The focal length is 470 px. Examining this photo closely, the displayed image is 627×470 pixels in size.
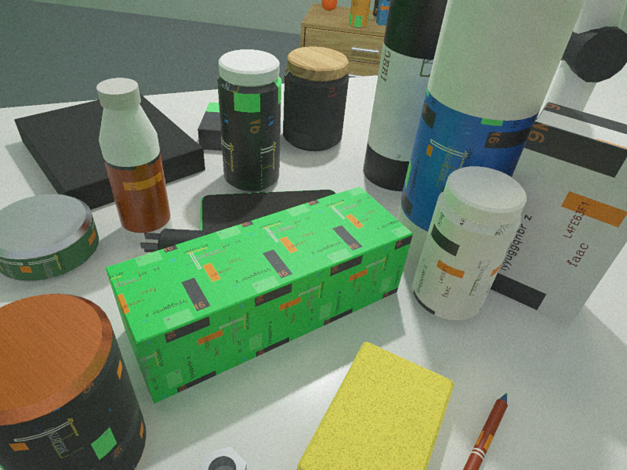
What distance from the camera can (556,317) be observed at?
40.1 cm

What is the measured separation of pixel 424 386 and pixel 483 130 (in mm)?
188

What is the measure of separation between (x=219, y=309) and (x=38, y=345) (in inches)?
4.08

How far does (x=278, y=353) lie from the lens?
36.0cm

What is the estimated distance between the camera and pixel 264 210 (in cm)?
47.8

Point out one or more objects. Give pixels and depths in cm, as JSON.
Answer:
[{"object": "box", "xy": [255, 287], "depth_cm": 31.6}]

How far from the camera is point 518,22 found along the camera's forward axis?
11.67 inches

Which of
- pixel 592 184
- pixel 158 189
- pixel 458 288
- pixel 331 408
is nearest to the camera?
pixel 331 408

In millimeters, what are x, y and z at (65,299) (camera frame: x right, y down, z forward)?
(-130, 34, 247)

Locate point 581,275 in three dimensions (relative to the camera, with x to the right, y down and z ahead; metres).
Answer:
(0.210, 0.032, 0.368)

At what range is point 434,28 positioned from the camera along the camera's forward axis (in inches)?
16.43

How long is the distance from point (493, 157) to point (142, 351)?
284 millimetres

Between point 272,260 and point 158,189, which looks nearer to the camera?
point 272,260

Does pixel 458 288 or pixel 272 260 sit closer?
pixel 272 260

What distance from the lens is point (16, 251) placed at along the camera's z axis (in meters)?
0.375

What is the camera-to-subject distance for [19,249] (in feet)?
1.235

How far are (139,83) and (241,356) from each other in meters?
2.591

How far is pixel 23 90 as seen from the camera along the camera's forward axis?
7.991 ft
